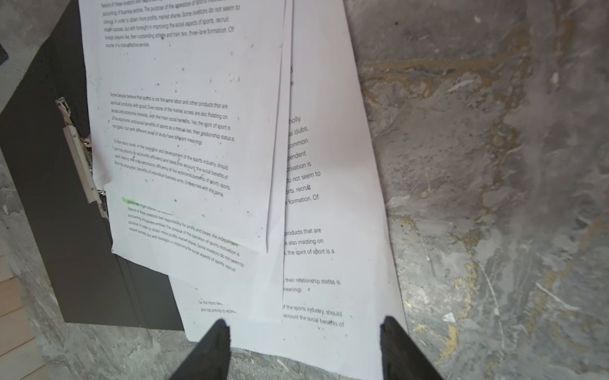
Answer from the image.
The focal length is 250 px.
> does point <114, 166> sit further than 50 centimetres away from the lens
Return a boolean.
false
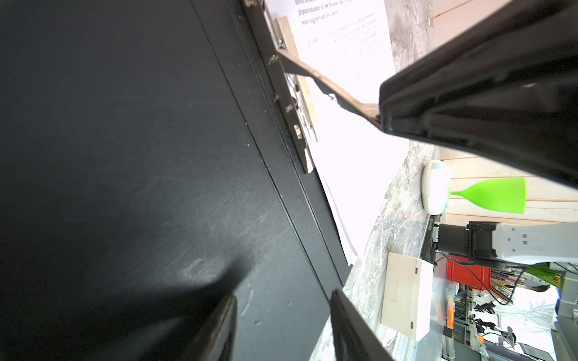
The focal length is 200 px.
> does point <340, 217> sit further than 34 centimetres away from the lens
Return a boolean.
false
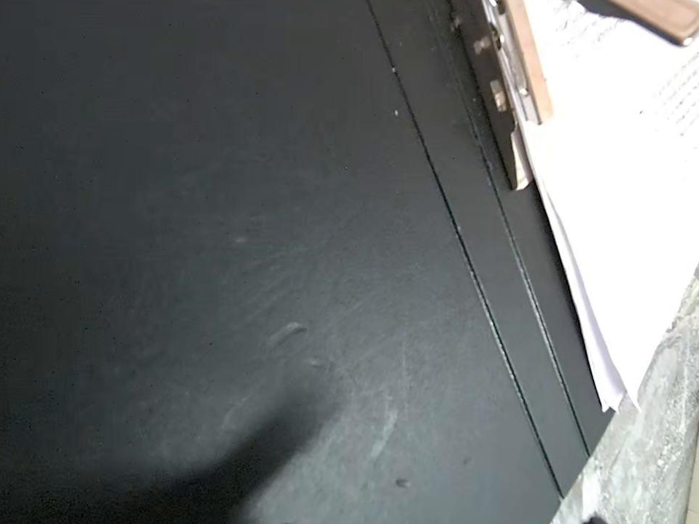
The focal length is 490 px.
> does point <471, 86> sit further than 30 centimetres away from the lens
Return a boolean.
false
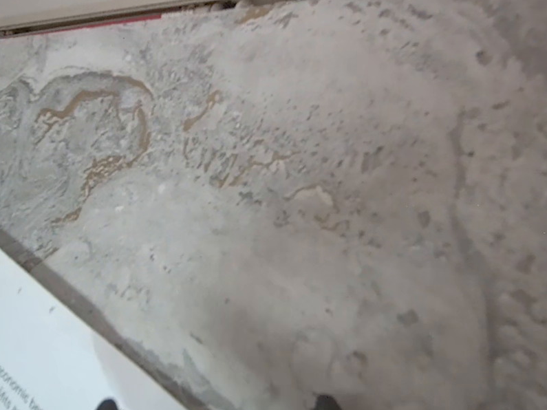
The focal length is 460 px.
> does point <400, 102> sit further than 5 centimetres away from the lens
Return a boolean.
true
